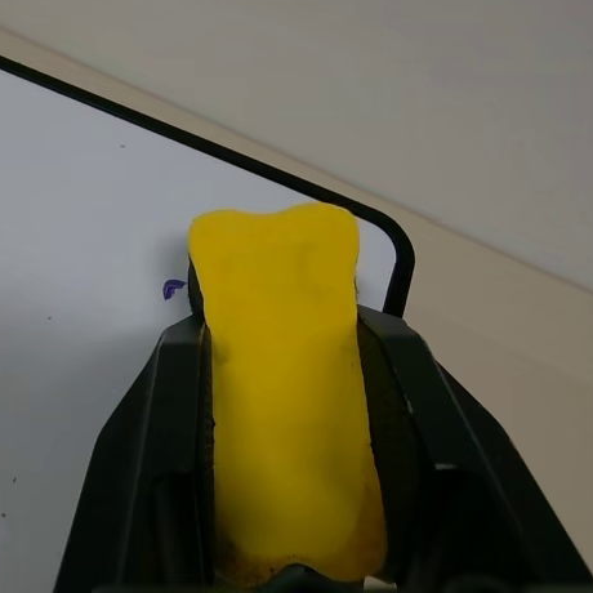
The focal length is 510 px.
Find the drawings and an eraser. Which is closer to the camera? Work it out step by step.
Drawings: pixel (173, 290), depth ≈ 12.9 cm
Eraser: pixel (286, 362), depth ≈ 8.8 cm
Depths: 8.8 < 12.9
Closer: eraser
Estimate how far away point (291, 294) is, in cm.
9.5
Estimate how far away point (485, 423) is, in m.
0.07
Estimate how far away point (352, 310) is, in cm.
9.4
